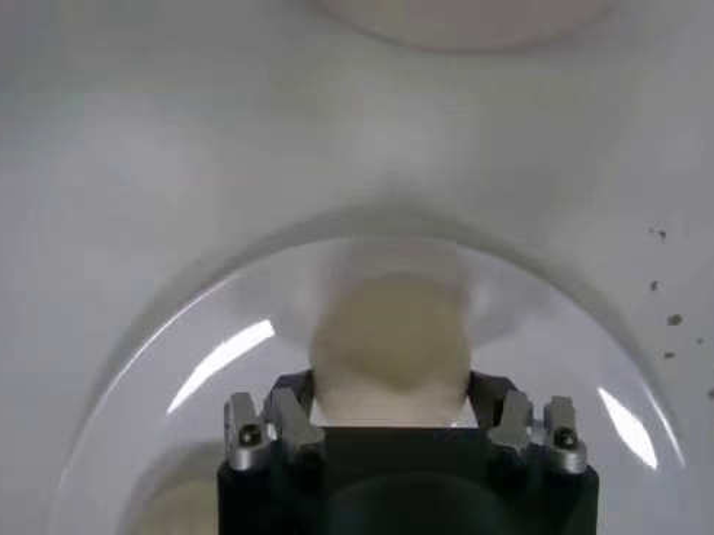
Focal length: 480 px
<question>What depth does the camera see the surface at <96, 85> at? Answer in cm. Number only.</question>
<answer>28.4</answer>
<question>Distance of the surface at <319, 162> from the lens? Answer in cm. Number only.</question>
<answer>27.8</answer>
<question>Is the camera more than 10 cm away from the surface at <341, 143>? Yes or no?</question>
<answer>yes</answer>
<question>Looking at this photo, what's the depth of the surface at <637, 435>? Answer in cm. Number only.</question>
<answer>24.9</answer>
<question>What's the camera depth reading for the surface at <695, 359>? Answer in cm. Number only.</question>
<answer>26.4</answer>
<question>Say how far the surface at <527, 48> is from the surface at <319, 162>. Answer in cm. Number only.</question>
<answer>14.4</answer>
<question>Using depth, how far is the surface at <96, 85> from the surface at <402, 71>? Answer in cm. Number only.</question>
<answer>18.1</answer>
